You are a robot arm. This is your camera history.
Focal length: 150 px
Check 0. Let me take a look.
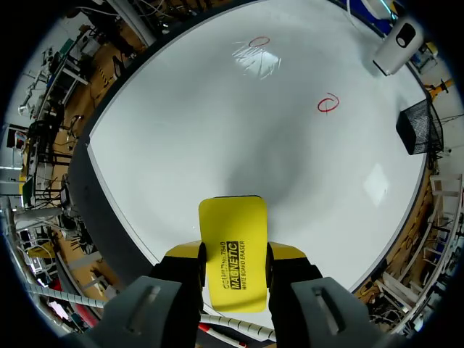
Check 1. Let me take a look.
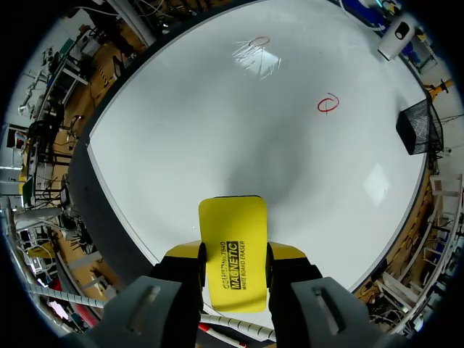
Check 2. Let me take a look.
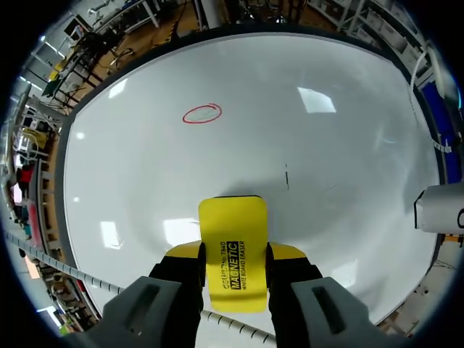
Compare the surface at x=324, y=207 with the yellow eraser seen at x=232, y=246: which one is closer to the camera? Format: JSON {"estimate": "yellow eraser seen at x=232, y=246"}
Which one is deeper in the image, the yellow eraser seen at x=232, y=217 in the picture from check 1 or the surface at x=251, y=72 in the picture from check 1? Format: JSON {"estimate": "surface at x=251, y=72 in the picture from check 1"}
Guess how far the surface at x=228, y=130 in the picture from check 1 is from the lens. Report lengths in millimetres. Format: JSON {"estimate_mm": 181}
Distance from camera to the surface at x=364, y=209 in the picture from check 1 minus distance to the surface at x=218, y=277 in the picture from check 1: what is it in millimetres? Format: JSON {"estimate_mm": 68}
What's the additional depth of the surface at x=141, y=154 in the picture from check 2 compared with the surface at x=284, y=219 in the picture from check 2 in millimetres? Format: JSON {"estimate_mm": 23}
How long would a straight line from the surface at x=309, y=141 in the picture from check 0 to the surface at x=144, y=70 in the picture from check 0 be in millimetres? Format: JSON {"estimate_mm": 317}
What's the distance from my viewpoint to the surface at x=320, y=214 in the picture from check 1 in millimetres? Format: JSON {"estimate_mm": 167}
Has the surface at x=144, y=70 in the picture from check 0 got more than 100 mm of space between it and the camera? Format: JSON {"estimate": true}
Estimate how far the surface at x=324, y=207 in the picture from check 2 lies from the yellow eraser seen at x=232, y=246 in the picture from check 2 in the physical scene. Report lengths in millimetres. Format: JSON {"estimate_mm": 98}
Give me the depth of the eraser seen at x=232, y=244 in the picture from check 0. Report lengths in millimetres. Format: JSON {"estimate_mm": 94}
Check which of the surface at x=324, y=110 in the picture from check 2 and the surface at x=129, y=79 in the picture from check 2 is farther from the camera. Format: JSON {"estimate": "surface at x=129, y=79 in the picture from check 2"}
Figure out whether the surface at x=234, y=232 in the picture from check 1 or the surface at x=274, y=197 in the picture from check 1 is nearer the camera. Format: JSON {"estimate": "surface at x=234, y=232 in the picture from check 1"}
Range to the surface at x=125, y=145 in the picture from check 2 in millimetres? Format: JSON {"estimate_mm": 161}
